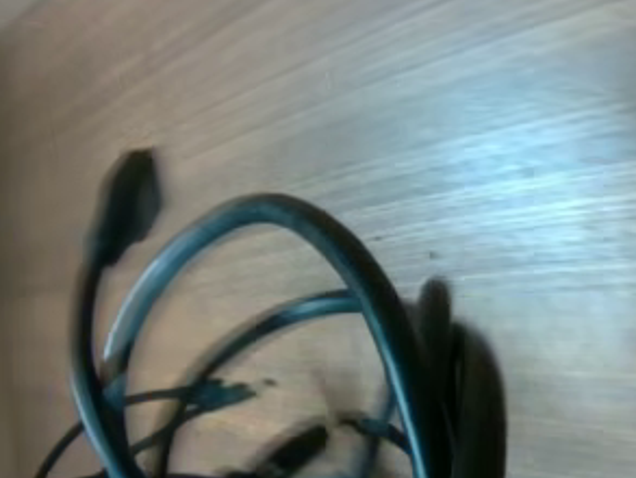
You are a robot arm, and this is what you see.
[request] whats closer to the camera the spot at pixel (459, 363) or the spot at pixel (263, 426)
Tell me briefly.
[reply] The spot at pixel (459, 363) is closest.
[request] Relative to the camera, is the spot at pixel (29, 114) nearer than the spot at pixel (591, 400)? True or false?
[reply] false
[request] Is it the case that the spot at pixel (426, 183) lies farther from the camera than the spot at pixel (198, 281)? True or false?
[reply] false
